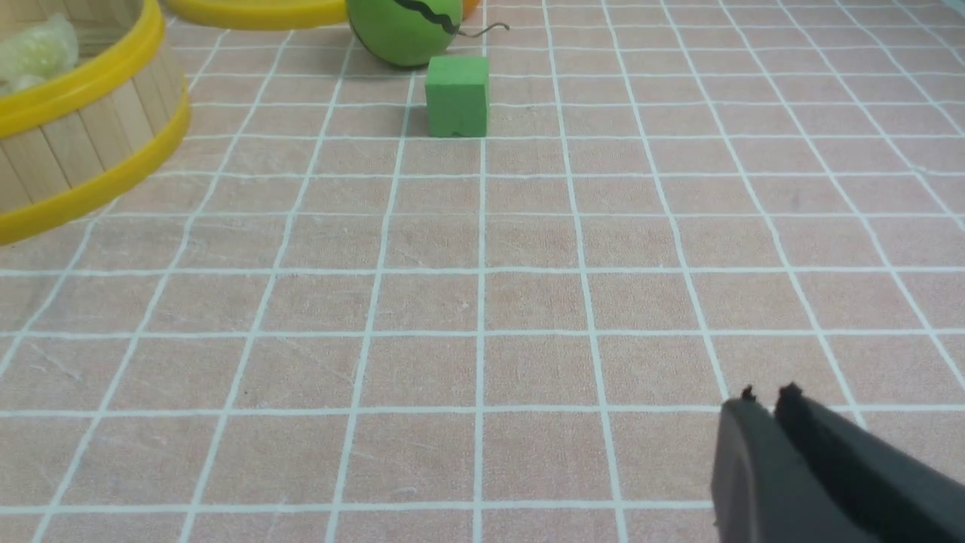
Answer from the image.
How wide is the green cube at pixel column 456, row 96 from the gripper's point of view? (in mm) Around 35 mm.
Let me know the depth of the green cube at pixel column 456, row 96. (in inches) Around 15.2 in.
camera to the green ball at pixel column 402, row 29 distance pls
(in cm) Around 43.0 cm.
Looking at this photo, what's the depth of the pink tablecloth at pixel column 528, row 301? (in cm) Around 30.5 cm.
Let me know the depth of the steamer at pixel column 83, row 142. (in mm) Around 335 mm.
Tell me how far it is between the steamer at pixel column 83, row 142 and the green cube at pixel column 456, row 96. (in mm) Around 190 mm.
